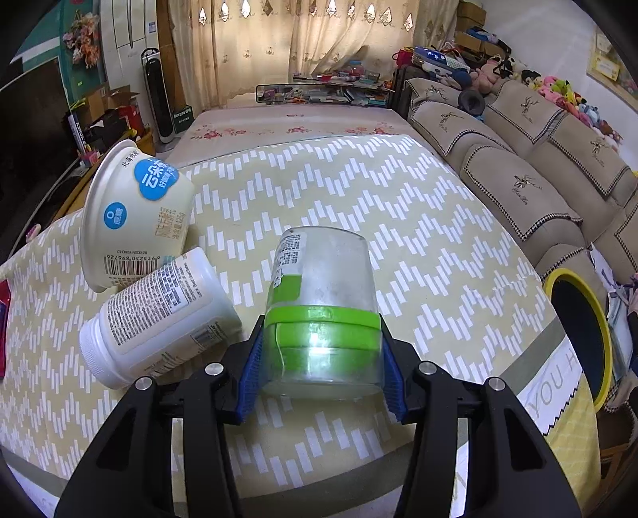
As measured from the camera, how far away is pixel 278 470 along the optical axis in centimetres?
8.3

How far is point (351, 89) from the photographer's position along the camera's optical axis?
180.1cm

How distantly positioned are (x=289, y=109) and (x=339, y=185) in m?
1.951

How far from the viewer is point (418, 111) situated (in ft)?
4.862

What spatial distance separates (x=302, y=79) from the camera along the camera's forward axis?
1870 mm

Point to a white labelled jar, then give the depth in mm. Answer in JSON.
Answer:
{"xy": [159, 310], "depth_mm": 81}

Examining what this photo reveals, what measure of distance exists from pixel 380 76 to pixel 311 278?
2671 millimetres

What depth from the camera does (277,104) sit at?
1820 millimetres

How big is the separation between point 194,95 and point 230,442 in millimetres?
2689

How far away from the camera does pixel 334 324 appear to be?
0.271 ft

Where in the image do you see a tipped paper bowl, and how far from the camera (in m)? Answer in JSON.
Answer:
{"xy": [135, 215], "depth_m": 0.087}

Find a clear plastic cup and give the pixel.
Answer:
[323,287]

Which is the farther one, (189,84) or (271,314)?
(189,84)

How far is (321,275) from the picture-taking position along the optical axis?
0.306ft

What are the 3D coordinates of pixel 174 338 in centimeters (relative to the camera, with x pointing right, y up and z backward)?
(-5.7, -3.0, -8.2)

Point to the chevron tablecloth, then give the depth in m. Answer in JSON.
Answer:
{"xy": [398, 223], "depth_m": 0.177}

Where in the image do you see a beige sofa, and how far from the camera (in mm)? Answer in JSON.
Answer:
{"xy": [518, 187], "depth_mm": 793}

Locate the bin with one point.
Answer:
(558, 275)

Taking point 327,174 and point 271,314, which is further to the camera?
point 327,174

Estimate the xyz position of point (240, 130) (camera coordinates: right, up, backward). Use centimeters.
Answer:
(-51.3, 88.8, -142.9)

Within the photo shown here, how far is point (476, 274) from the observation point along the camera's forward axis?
0.157 m

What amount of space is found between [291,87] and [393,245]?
231.4cm

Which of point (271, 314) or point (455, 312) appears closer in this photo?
point (271, 314)
